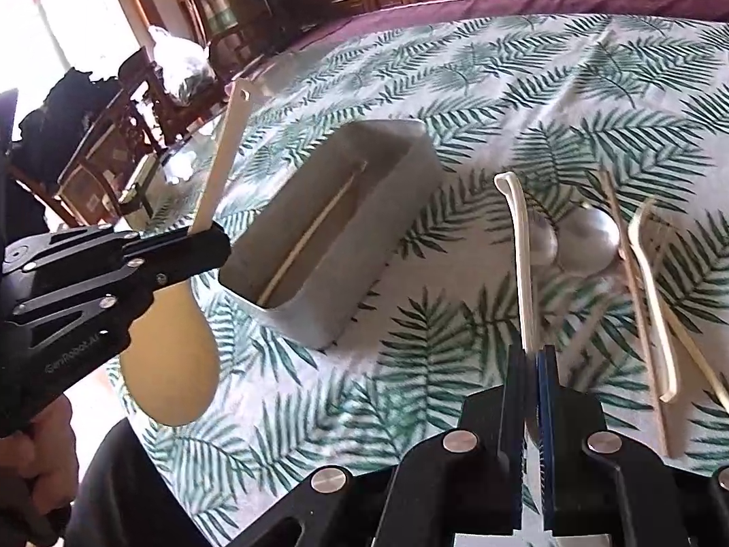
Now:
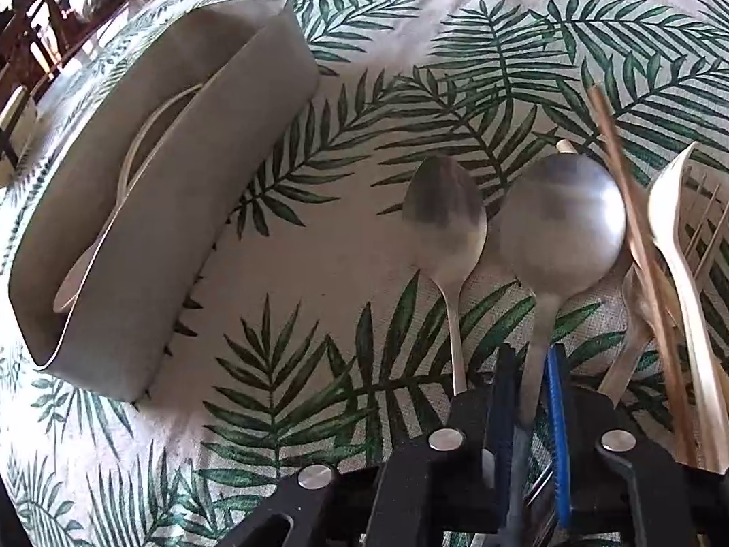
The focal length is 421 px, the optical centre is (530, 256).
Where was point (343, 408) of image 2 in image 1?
[469, 333]
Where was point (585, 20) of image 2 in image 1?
[604, 129]
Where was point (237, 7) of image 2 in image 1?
[383, 124]
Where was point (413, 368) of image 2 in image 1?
[508, 312]
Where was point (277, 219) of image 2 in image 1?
[428, 249]
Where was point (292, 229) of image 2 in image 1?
[438, 254]
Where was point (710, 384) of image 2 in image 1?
[653, 307]
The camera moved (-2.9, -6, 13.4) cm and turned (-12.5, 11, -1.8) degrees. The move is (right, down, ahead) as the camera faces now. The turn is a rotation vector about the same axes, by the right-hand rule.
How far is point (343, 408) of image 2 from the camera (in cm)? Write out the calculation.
Same point in image 1: (469, 333)
Lens distortion: too large to triangulate
Depth by eye ≈ 12.1 cm
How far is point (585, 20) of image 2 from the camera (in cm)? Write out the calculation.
Same point in image 1: (604, 129)
Lens distortion: too large to triangulate
Depth by eye ≈ 21.7 cm
